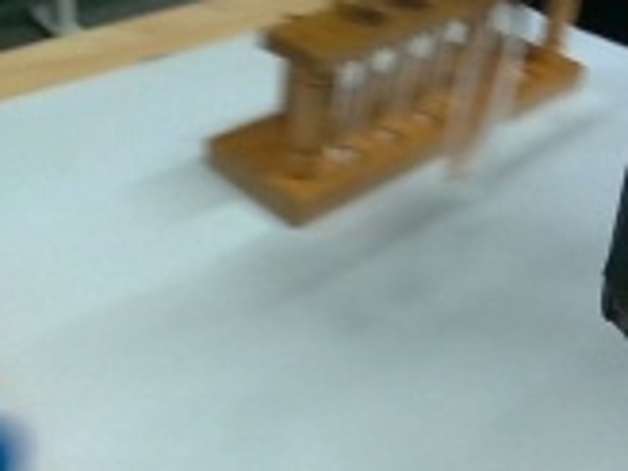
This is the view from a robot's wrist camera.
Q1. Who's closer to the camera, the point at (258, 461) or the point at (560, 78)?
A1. The point at (258, 461).

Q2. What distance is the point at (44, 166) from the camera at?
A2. About 396 millimetres.

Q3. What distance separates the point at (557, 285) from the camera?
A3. About 370 millimetres.

